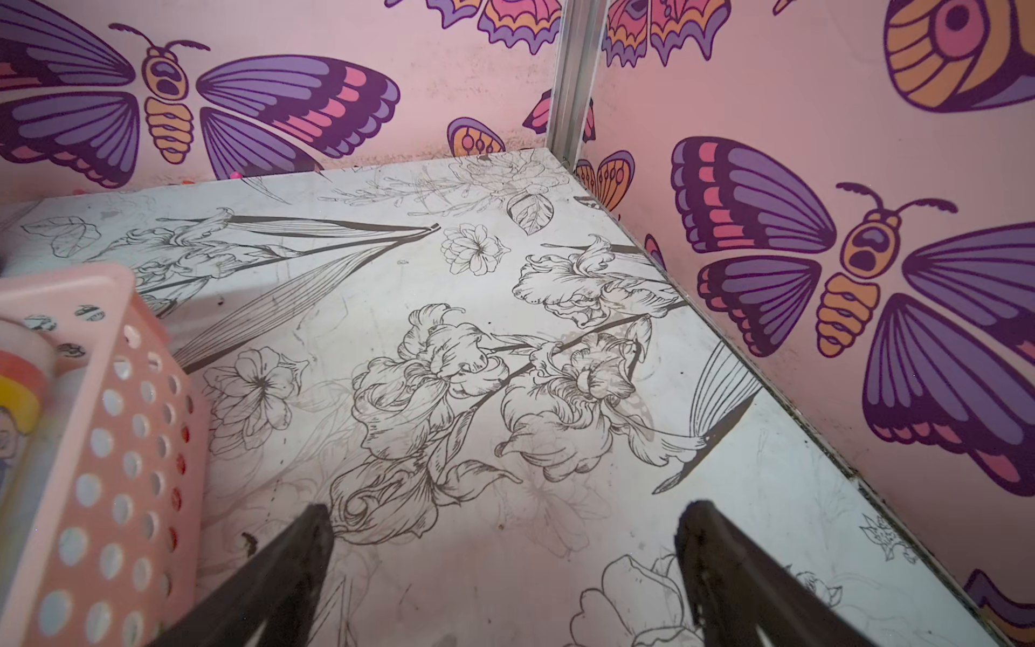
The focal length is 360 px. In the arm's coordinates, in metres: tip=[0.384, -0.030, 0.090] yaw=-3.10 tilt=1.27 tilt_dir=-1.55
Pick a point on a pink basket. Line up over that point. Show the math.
Pink basket: at (135, 443)
Spot straight below the gripper: (495, 597)
Error right in the image ~ -0.131 m
Error up in the image ~ 0.029 m
Image right, in the arm's axes = (cos(yaw), sin(yaw)) = (cos(-3.10), sin(-3.10)) = (-0.999, -0.042)
Image up, in the arm's axes = (-sin(yaw), cos(yaw)) = (0.042, -0.999)
Move = error right * image right + error up * image up = -0.131 * (-0.999, -0.042) + 0.029 * (0.042, -0.999) = (0.132, -0.023) m
Goal = tip + move = (0.384, -0.030) + (0.132, -0.023) = (0.516, -0.053) m
Distance to move = sqrt(0.132**2 + (-0.023)**2) = 0.134 m
Already lined up (within 0.02 m)? 0.134 >= 0.02, so no
